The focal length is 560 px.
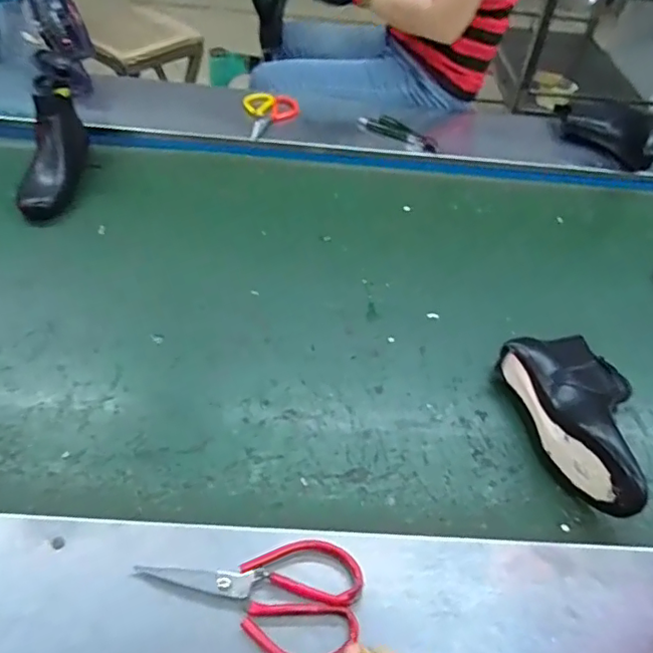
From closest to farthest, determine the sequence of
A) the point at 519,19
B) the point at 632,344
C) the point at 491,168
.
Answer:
the point at 632,344 < the point at 491,168 < the point at 519,19

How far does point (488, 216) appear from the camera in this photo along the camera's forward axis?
98.6 cm

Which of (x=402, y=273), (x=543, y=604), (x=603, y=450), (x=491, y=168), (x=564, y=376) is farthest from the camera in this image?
(x=491, y=168)

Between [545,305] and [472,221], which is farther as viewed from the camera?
[472,221]

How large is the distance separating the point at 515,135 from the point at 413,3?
36.1cm

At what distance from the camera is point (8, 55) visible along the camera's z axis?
1.460m

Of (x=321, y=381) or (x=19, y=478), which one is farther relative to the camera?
(x=321, y=381)

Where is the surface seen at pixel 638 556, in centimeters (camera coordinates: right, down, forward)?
(30.8, 22.6, 55.4)

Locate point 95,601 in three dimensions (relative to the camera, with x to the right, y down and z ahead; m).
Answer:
(-0.203, 0.242, 0.496)

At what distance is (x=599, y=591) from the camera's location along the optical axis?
53.1 cm

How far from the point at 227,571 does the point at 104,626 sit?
110mm

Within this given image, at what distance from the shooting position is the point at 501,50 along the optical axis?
1884mm

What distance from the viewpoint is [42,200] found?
0.901 meters

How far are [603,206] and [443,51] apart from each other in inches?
19.17

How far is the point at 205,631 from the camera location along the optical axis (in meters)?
0.485

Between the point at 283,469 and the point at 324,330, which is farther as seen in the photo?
the point at 324,330

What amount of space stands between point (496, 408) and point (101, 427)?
0.483m

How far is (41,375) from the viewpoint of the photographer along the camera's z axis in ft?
2.274

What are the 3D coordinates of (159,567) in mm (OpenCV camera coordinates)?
(-153, 221, 515)

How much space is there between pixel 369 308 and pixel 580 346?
0.296 m

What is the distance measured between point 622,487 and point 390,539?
0.806 feet

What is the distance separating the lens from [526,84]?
6.092 feet

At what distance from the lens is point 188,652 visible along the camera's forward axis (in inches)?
18.69
